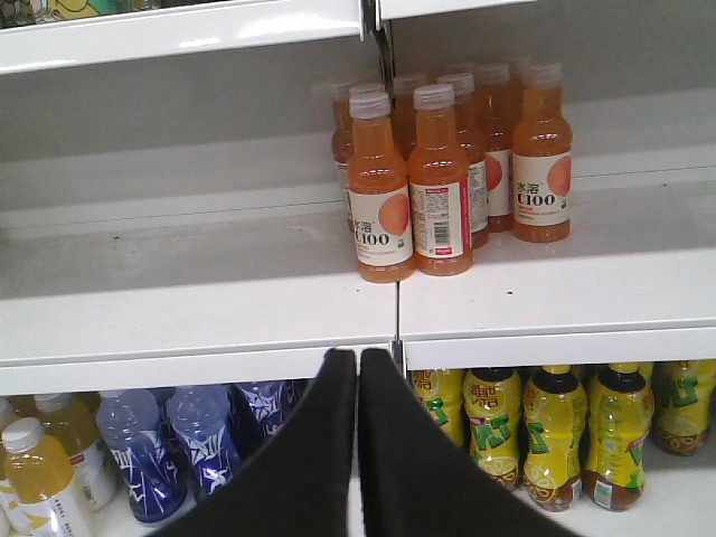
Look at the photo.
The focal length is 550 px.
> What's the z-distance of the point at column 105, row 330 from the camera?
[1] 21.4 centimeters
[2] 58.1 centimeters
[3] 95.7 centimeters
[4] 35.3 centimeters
2
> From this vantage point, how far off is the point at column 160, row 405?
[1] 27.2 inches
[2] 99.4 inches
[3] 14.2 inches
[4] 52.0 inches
1
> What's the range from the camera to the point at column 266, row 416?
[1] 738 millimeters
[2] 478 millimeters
1
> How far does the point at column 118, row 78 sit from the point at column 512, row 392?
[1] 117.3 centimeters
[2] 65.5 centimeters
2
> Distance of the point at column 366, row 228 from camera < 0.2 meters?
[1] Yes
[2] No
2
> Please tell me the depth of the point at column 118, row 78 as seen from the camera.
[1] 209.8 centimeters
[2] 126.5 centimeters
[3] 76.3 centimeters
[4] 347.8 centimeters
3
